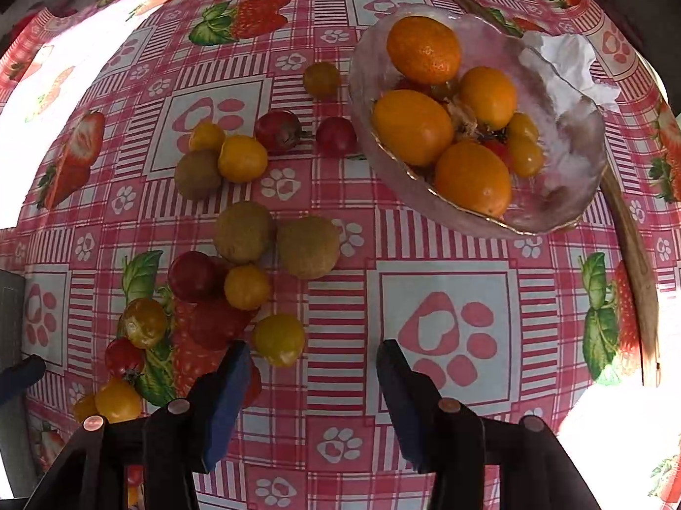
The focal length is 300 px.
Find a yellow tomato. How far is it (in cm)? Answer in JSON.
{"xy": [279, 339], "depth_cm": 11.5}
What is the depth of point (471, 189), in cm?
10.2
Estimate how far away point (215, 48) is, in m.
0.172
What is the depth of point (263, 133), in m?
0.132
